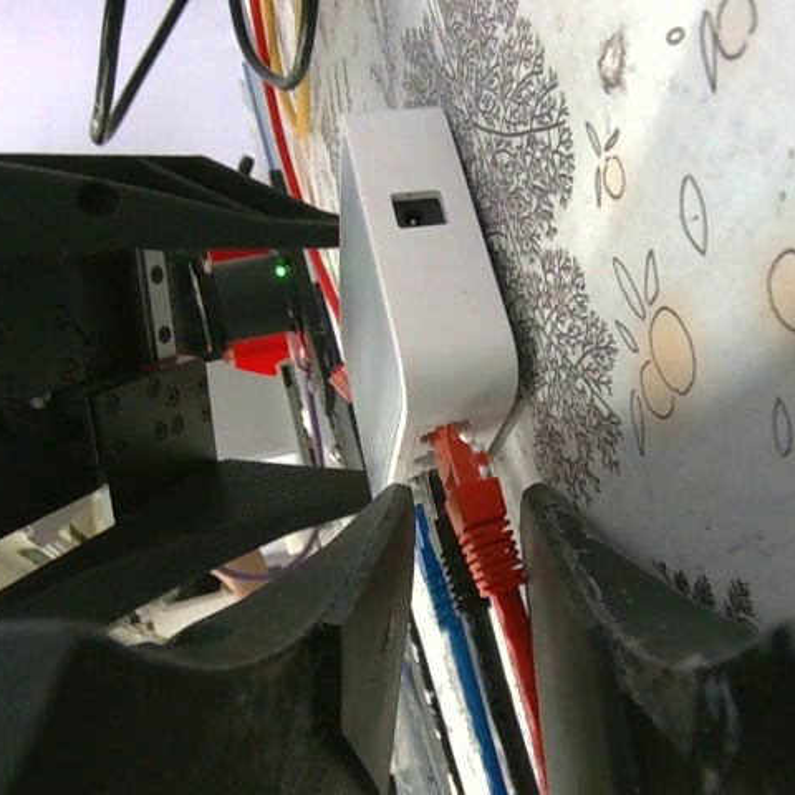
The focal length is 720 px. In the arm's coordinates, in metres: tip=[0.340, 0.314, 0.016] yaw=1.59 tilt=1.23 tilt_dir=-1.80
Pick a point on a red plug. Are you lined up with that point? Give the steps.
Red plug: pixel (484, 530)
Where the gripper would land if it went straight down: (531, 477)
Gap right in the image: about 0.012 m (measured in the arm's xy plane; from this camera angle, the point appears left of the landing spot)
Gap up in the image: about 0.001 m
Image right, in the arm's axes = (cos(yaw), sin(yaw)) = (cos(1.59), sin(1.59)) = (-0.019, 1.000)
Image up, in the arm's axes = (-sin(yaw), cos(yaw)) = (-1.000, -0.019)
Move = gap right * image right + gap up * image up = 0.012 * (-0.019, 1.000) + 0.001 * (-1.000, -0.019) = (-0.001, 0.012) m
Target = tip + move = (0.340, 0.314) + (-0.001, 0.012) = (0.339, 0.326) m
Distance to move = sqrt((-0.001)^2 + 0.012^2) = 0.012 m
Lined up (within 0.02 m)? 0.012 < 0.02, so yes
